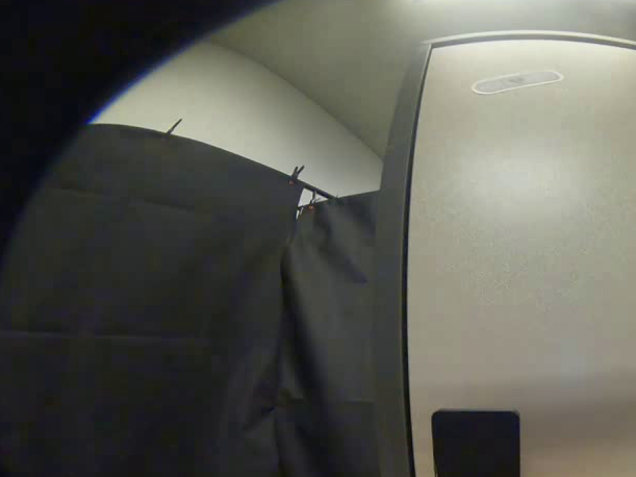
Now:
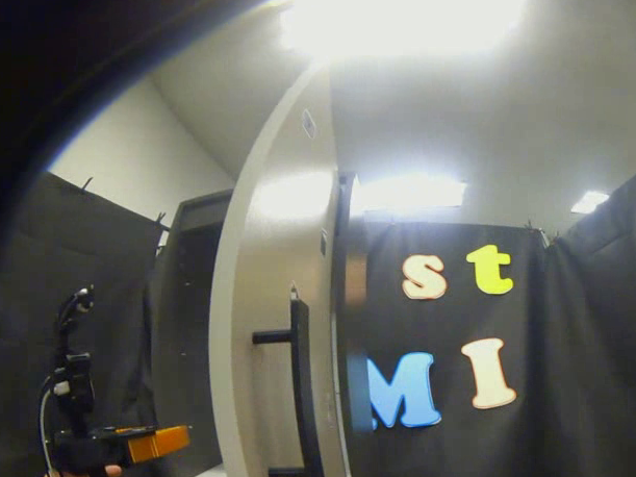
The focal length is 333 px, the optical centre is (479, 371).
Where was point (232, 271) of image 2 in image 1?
moved
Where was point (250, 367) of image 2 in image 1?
moved
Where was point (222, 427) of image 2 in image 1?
moved
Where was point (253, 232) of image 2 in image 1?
moved
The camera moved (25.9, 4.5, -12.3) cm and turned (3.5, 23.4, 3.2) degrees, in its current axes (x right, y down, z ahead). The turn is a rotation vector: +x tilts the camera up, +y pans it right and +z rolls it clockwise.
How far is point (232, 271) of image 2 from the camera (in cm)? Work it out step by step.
In image 1: it moved, so can't triangulate
Estimated depth ~ 14.3 cm
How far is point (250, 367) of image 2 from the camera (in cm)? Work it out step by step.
In image 1: it moved, so can't triangulate
Estimated depth ~ 16.8 cm
